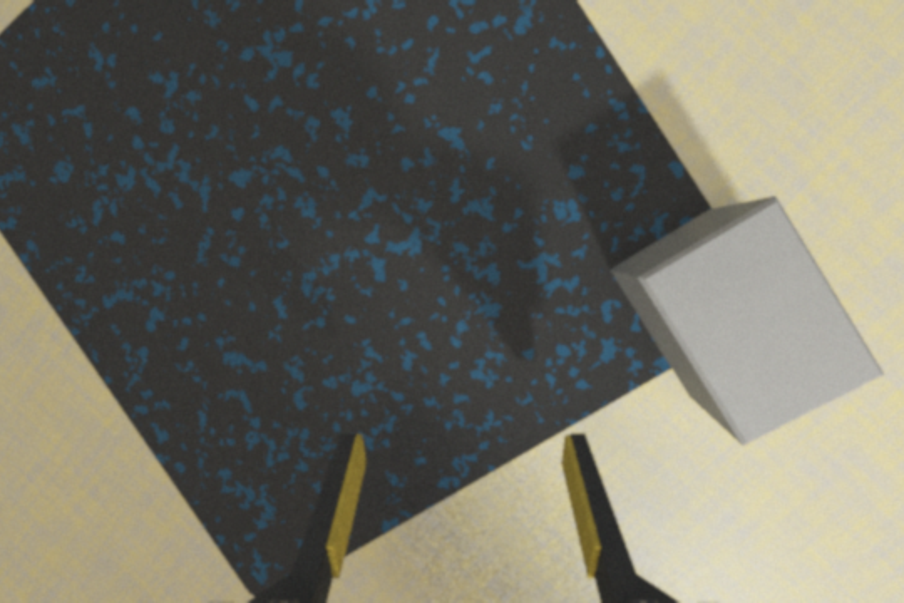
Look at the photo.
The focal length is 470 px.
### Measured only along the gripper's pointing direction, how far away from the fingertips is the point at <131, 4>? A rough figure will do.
12 centimetres

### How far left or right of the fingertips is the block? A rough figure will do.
8 centimetres to the right

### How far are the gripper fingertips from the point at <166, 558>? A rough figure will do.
17 centimetres

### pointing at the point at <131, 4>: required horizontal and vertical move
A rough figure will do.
14 centimetres to the left and 13 centimetres up

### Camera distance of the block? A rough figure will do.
13 centimetres

